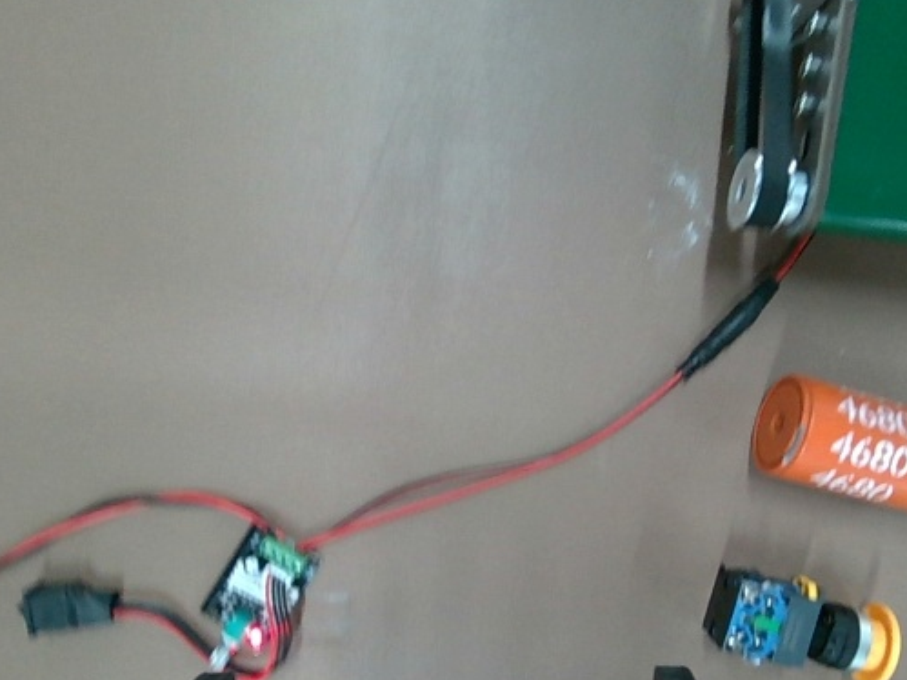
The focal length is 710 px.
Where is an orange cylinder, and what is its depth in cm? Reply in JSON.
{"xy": [826, 437], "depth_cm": 28.8}
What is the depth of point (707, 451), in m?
0.33
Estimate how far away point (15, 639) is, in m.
0.32
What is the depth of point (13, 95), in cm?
30.2
